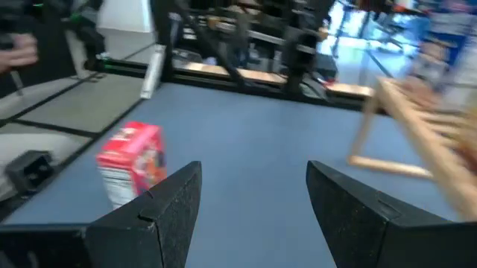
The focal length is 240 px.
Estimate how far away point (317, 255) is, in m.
0.309
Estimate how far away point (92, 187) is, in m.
0.374
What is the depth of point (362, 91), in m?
0.689
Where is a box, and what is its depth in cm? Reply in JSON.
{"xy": [131, 159], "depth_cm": 26.4}
